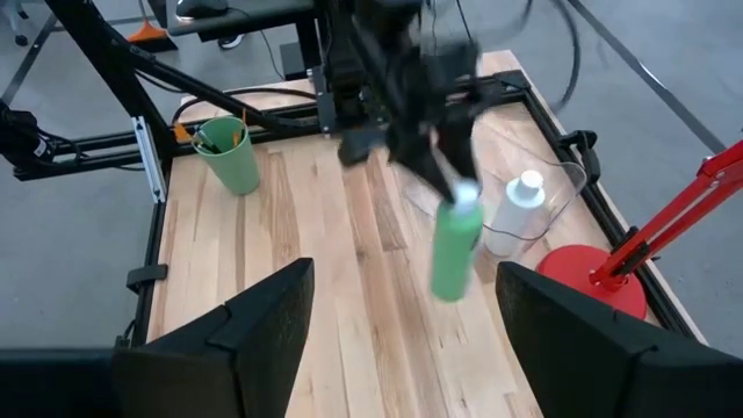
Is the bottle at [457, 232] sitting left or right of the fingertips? right
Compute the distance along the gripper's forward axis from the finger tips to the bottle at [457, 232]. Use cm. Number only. 25.5
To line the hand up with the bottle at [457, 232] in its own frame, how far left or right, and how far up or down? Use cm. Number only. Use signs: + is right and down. 7.6, 10.0
